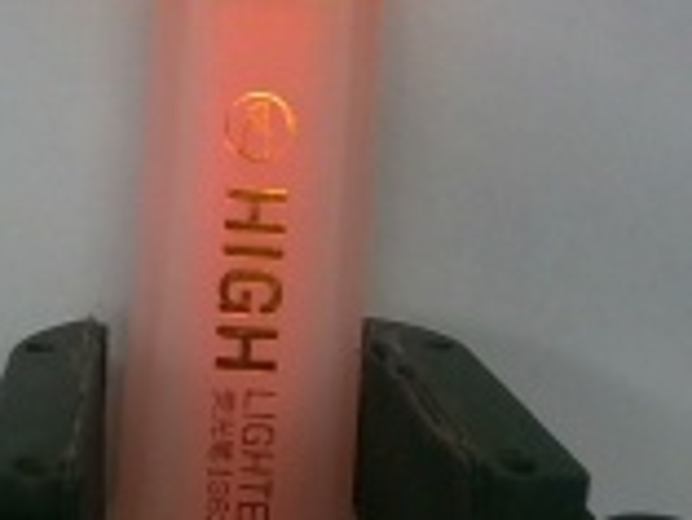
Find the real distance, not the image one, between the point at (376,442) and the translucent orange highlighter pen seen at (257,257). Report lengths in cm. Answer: 2.0 centimetres
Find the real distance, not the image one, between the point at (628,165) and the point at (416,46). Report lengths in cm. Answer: 2.9 centimetres
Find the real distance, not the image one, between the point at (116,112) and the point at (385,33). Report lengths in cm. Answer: 3.3 centimetres
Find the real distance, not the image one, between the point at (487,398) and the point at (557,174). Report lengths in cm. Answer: 4.7 centimetres
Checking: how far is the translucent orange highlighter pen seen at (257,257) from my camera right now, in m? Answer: 0.089 metres
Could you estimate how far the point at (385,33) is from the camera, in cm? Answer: 12.0 centimetres
